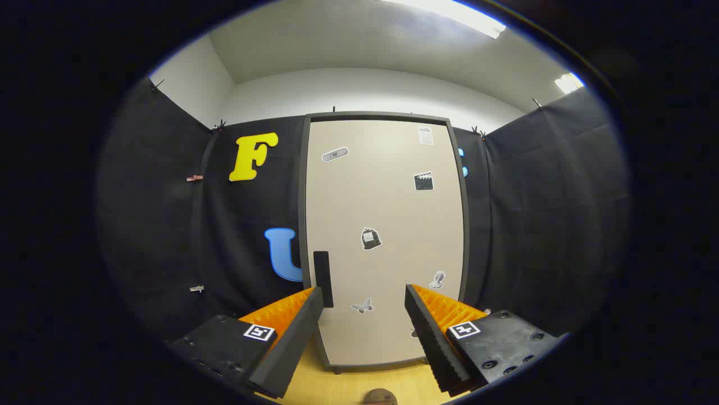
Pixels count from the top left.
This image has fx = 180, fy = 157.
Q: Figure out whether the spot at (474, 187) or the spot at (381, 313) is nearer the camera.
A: spot at (381, 313)
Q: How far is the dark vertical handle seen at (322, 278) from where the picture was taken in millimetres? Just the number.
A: 327
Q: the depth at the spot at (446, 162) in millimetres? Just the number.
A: 365
